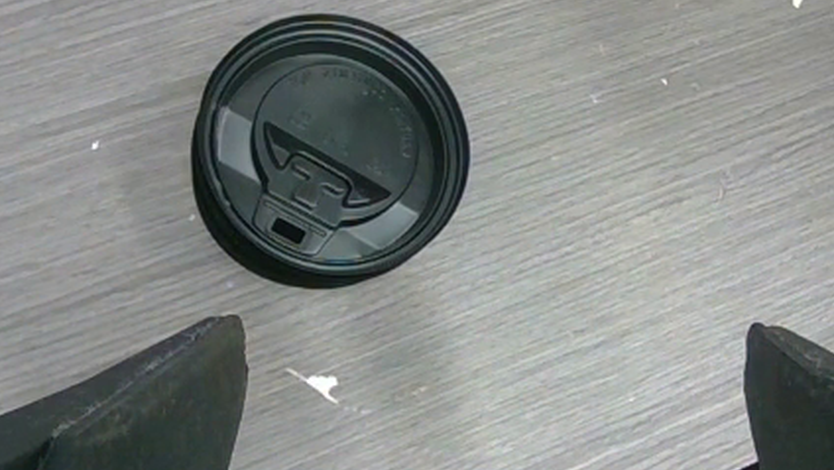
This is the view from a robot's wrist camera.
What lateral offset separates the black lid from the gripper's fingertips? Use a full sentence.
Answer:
The arm's lateral step to align the jaws with the black lid is 60 mm to the left.
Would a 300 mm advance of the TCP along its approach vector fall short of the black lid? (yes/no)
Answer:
no
